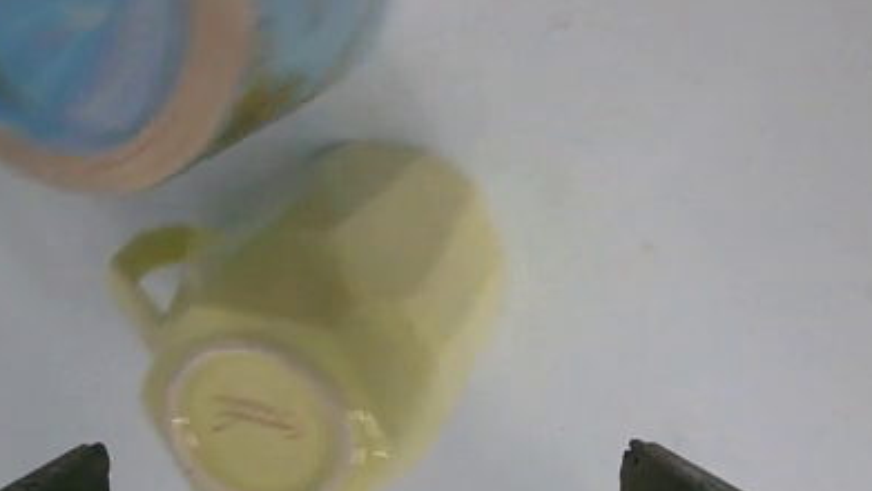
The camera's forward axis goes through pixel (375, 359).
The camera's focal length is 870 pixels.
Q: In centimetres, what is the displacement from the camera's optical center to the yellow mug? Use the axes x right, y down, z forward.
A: (-1.3, -0.4, 19.3)
